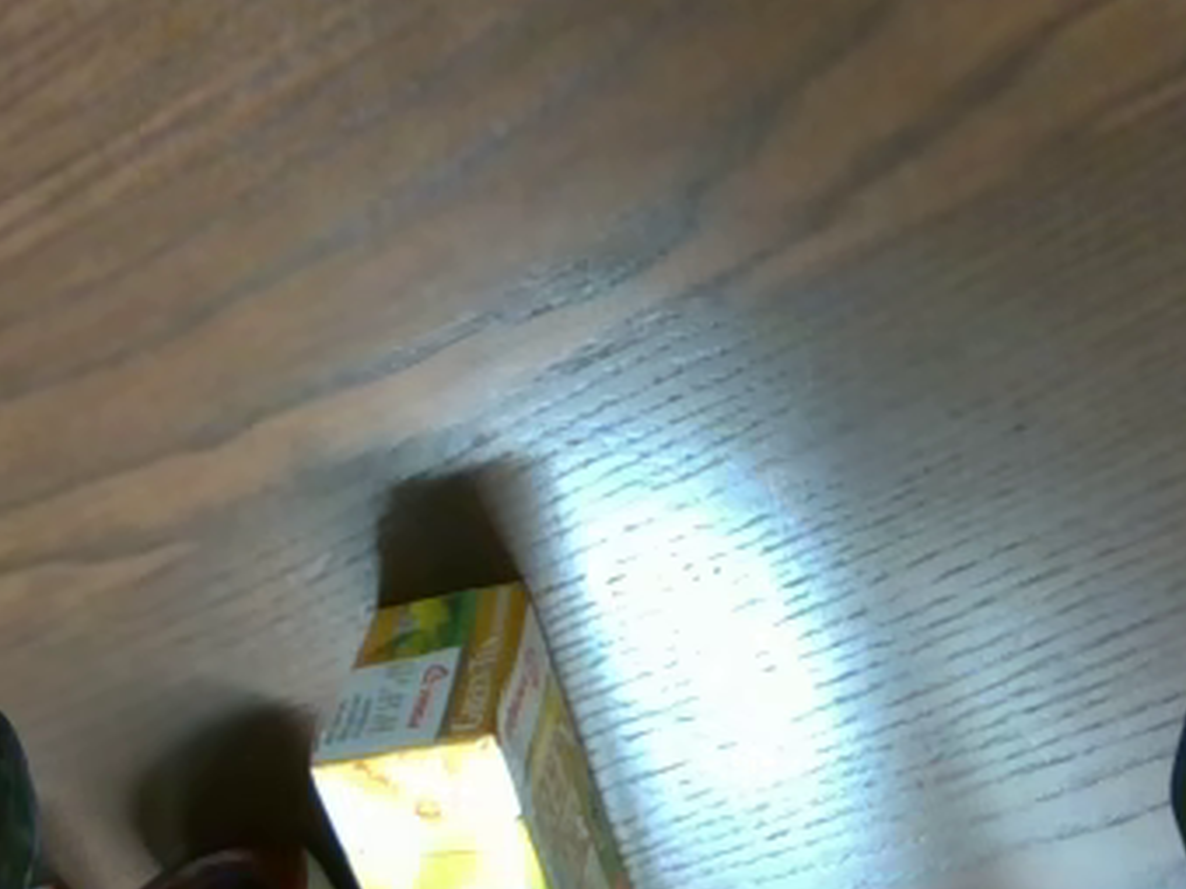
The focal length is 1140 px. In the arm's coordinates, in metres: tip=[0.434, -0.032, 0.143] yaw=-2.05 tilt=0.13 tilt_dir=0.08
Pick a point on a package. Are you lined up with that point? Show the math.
Package: pixel (453, 764)
Where the gripper would land: (630, 317)
Error right in the image ≈ -0.031 m
Error up in the image ≈ -0.075 m
Image right, in the arm's axes = (cos(yaw), sin(yaw)) = (cos(-2.05), sin(-2.05)) = (-0.461, -0.887)
Image up, in the arm's axes = (-sin(yaw), cos(yaw)) = (0.887, -0.461)
Move = error right · image right + error up · image up = -0.031 · (-0.461, -0.887) + (-0.075) · (0.887, -0.461) = (-0.052, 0.062) m
Goal = tip + move = (0.434, -0.032) + (-0.052, 0.062) = (0.382, 0.030) m
Distance to move = √((-0.052)² + 0.062²) = 0.081 m
Lined up (within 0.02 m)? 0.081 ≥ 0.02, so no
